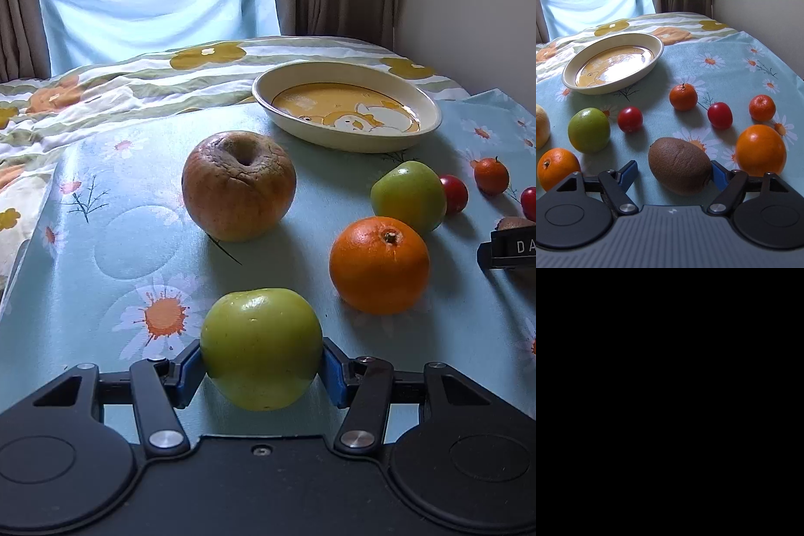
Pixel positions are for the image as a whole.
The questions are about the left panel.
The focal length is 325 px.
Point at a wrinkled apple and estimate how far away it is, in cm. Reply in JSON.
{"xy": [239, 186], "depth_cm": 17.3}
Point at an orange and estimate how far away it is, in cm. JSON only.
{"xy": [379, 265], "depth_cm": 15.7}
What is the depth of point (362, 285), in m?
0.16
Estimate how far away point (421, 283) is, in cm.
16.2
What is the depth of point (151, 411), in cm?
7.2
